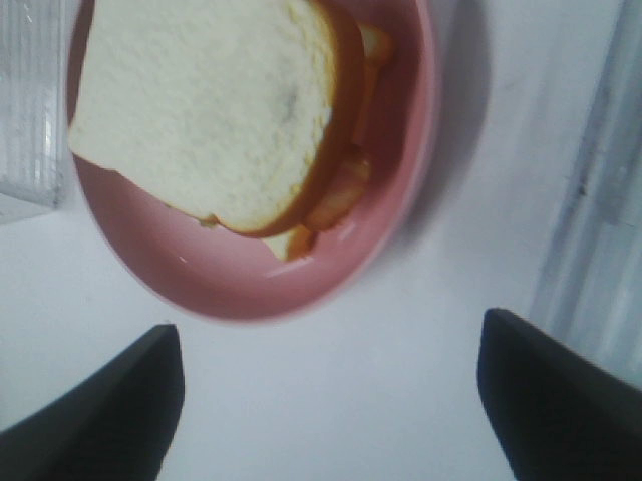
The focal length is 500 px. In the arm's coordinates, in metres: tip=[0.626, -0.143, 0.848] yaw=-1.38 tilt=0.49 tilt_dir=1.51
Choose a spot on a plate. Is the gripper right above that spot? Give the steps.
Plate: at (215, 273)
Going straight down, the gripper lands at: (432, 240)
Error right in the image ≈ -0.110 m
Error up in the image ≈ -0.031 m
Image right, in the arm's axes = (cos(yaw), sin(yaw)) = (cos(-1.38), sin(-1.38)) = (0.190, -0.982)
Image up, in the arm's axes = (-sin(yaw), cos(yaw)) = (0.982, 0.190)
Move = error right · image right + error up · image up = -0.110 · (0.190, -0.982) + (-0.031) · (0.982, 0.190) = (-0.051, 0.102) m
New position = tip + move = (0.626, -0.143) + (-0.051, 0.102) = (0.575, -0.041) m
Length of the move = √((-0.051)² + 0.102²) = 0.114 m
Lined up (within 0.02 m)? 0.114 ≥ 0.02, so no
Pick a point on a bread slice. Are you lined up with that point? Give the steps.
Bread slice: at (222, 104)
Going straight down, the gripper lands at: (432, 240)
Error right in the image ≈ -0.072 m
Error up in the image ≈ 0.057 m
Image right, in the arm's axes = (cos(yaw), sin(yaw)) = (cos(-1.38), sin(-1.38)) = (0.190, -0.982)
Image up, in the arm's axes = (-sin(yaw), cos(yaw)) = (0.982, 0.190)
Move = error right · image right + error up · image up = -0.072 · (0.190, -0.982) + 0.057 · (0.982, 0.190) = (0.042, 0.082) m
New position = tip + move = (0.626, -0.143) + (0.042, 0.082) = (0.668, -0.061) m
Length of the move = √(0.042² + 0.082²) = 0.092 m
Lined up (within 0.02 m)? 0.092 ≥ 0.02, so no
